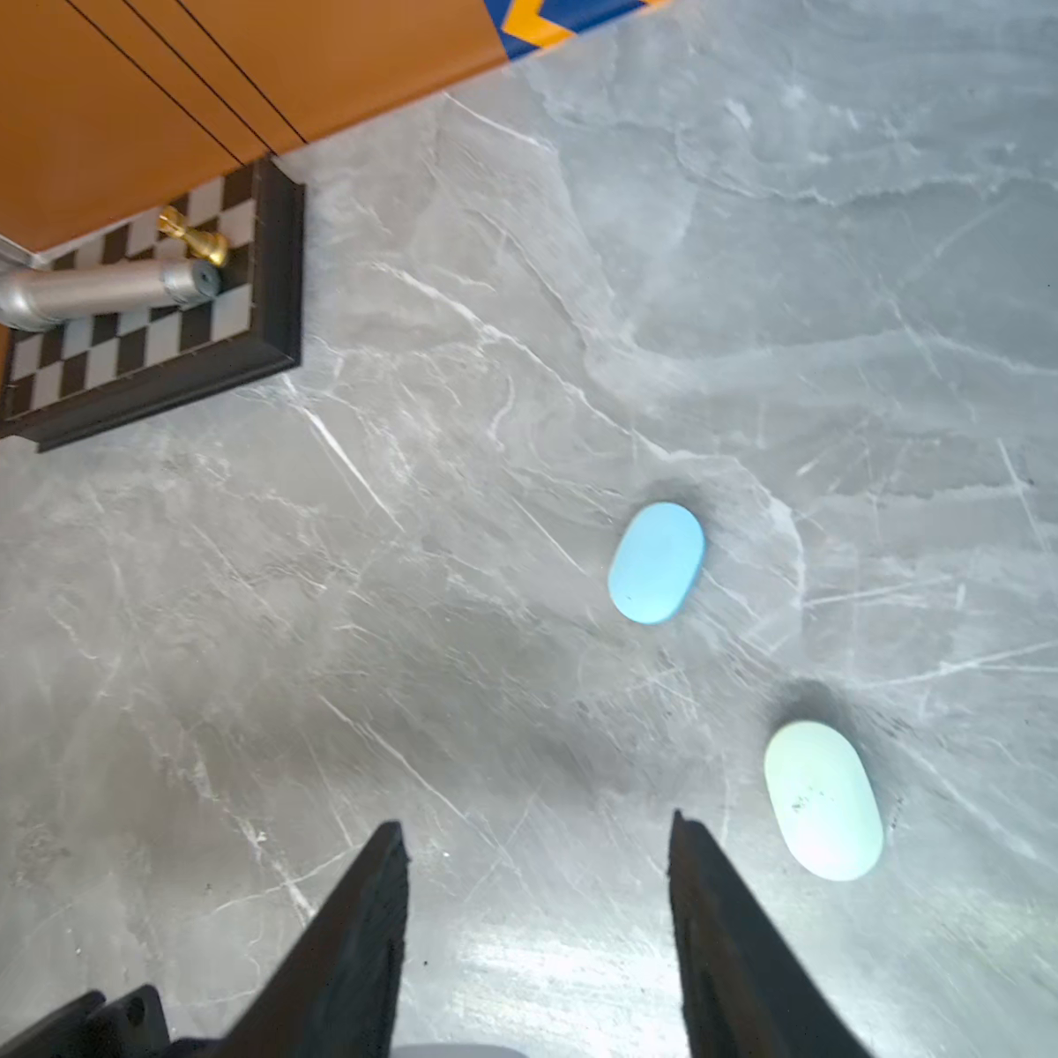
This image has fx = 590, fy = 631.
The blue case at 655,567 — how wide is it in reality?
About 41 mm

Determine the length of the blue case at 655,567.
About 59 mm

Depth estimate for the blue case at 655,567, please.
About 298 mm

